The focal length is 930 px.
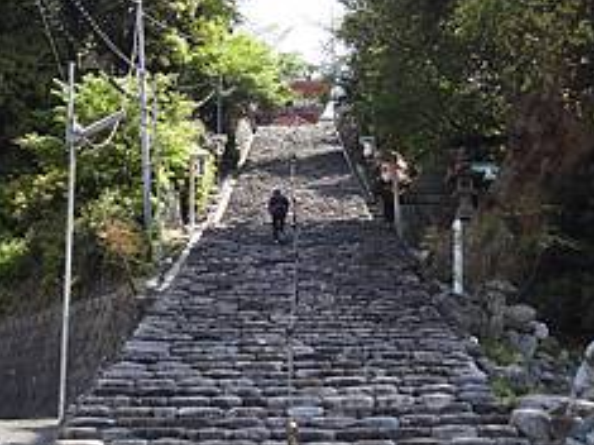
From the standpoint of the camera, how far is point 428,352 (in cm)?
1400

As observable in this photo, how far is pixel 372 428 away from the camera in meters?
11.2

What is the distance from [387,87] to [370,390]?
338 inches

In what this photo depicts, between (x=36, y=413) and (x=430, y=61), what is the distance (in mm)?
10532

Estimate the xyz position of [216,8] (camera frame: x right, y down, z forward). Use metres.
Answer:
(-2.63, -6.97, 30.09)

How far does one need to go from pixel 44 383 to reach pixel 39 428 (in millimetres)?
2499

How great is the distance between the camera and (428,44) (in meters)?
18.7

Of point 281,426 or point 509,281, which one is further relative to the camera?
point 509,281

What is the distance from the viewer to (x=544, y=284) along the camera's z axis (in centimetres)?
1910

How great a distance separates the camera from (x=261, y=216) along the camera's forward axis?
25112 millimetres

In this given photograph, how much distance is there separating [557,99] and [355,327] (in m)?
5.38

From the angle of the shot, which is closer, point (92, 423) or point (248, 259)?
point (92, 423)

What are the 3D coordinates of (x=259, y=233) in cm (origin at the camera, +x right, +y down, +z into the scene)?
(-92, 27, 2272)

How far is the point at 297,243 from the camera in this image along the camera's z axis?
2134 cm

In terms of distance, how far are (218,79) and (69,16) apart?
6406mm

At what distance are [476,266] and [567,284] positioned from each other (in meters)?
2.54

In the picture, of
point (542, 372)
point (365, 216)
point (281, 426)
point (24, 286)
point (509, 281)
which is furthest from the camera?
point (365, 216)

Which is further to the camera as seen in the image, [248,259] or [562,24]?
[248,259]

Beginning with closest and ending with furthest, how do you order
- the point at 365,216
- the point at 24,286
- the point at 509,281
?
the point at 509,281 → the point at 24,286 → the point at 365,216

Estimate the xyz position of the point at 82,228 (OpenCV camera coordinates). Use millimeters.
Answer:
(-4578, 130, 19835)

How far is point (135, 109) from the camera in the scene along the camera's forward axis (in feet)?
72.7

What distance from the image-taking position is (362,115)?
77.7 feet

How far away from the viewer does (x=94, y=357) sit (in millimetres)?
18098
